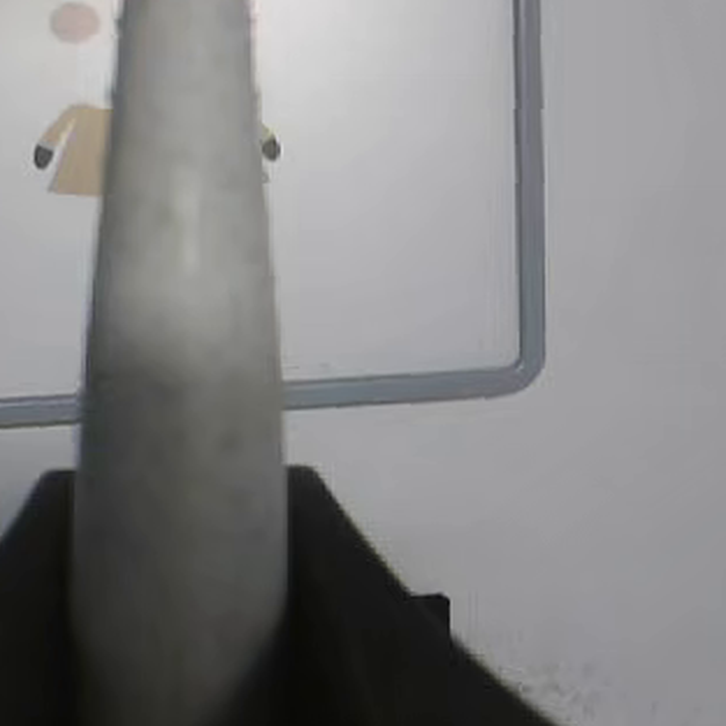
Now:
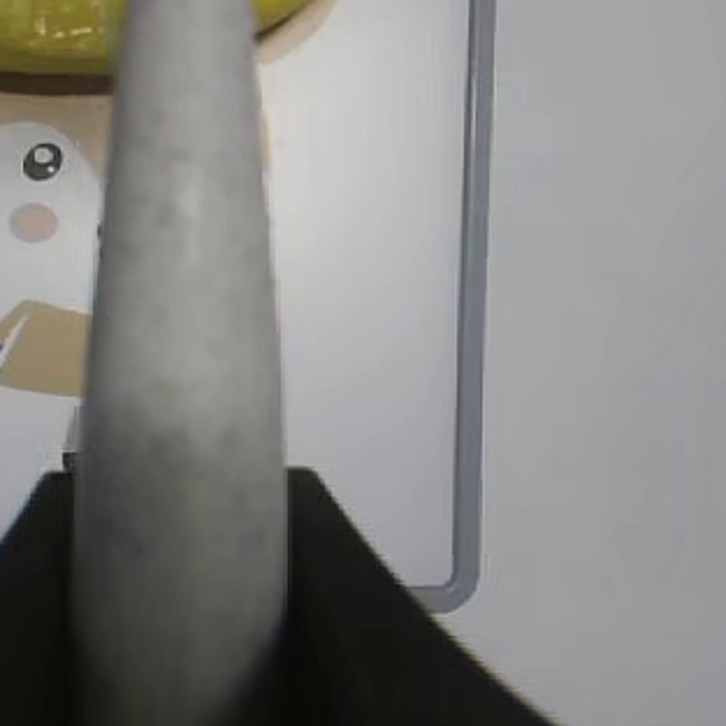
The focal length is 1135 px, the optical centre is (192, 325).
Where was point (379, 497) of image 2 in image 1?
[441, 282]
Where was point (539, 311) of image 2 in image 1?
[598, 81]
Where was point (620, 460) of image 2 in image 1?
[687, 229]
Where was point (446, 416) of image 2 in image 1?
[506, 195]
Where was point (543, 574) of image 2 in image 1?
[611, 349]
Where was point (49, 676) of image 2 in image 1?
on the gripper
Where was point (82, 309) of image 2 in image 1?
hidden
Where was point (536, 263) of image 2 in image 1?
[594, 30]
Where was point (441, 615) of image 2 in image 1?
[509, 396]
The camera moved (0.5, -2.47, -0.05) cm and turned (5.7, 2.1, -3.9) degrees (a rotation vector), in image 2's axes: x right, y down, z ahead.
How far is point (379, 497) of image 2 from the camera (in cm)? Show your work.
Match in image 1: (441, 282)
Lens distortion: small
Without the rotation = (441, 282) rotated by (-5.7, -2.1, 3.9) degrees = (397, 410)
Shift in y = 410 - 497 = -87 px
Pixels from centre = 410 - 325 = 85 px
Depth = (focal length * move down - pixels from centre * move ahead) / shift = (1135 * (-2.47) - 85 * (-0.05)) / (-87) = (-2803.45 - (-4.25)) / (-87) = -2799.2 / (-87) = 32.2 cm
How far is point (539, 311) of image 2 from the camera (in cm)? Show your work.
Match in image 1: (598, 81)
Lens distortion: small
Without the rotation = (598, 81) rotated by (-5.7, -2.1, 3.9) degrees = (557, 225)
Shift in y = 225 - 311 = -86 px
Pixels from centre = 225 - 325 = -100 px
Depth = (focal length * move down - pixels from centre * move ahead) / shift = (1135 * (-2.47) - (-100) * (-0.05)) / (-86) = (-2803.45 - 5) / (-86) = -2808.45 / (-86) = 32.7 cm
